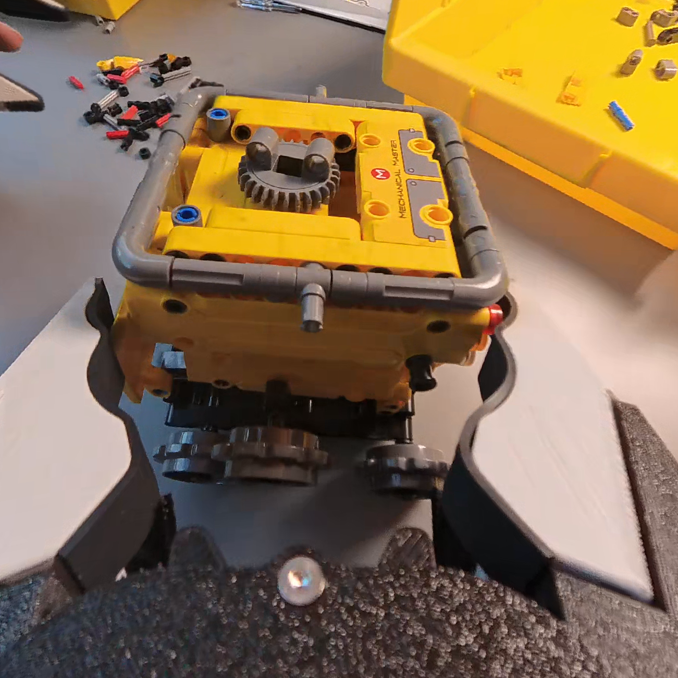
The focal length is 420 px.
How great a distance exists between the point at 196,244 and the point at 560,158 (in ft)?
0.69

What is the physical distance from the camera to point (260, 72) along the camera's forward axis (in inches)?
12.24

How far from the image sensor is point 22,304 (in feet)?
0.72

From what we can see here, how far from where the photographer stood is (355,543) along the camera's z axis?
0.18 meters

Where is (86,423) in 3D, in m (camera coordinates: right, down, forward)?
(-0.047, 0.015, 0.075)

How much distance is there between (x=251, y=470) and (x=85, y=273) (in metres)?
0.18

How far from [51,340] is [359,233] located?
0.08m

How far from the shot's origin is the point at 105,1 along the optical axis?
326 millimetres

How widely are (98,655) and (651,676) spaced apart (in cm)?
6.1

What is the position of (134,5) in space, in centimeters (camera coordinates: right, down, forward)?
(-19.2, -31.0, 35.4)

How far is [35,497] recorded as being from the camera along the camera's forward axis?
63mm

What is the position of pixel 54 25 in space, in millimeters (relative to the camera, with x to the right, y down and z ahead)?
(-259, -284, 340)

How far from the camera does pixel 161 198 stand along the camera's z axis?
0.10 m

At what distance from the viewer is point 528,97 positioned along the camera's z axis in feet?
0.72

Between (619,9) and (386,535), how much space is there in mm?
435

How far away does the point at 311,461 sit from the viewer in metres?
0.13

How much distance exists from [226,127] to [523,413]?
109mm

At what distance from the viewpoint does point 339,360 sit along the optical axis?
12.4 centimetres
